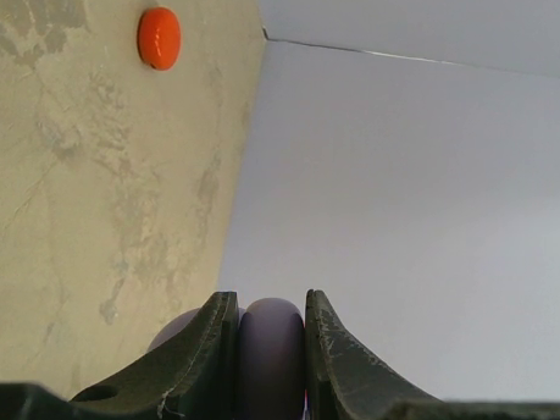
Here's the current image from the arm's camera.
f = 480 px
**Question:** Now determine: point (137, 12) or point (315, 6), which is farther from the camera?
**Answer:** Point (315, 6)

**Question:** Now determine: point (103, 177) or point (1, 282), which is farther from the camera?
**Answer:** Point (103, 177)

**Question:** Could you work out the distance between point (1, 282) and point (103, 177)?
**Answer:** 116 millimetres

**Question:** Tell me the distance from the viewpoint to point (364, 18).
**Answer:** 754 millimetres

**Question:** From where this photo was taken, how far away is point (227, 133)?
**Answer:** 681 millimetres

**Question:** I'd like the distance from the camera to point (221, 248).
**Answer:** 755 millimetres

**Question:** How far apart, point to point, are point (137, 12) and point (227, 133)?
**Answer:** 313 millimetres

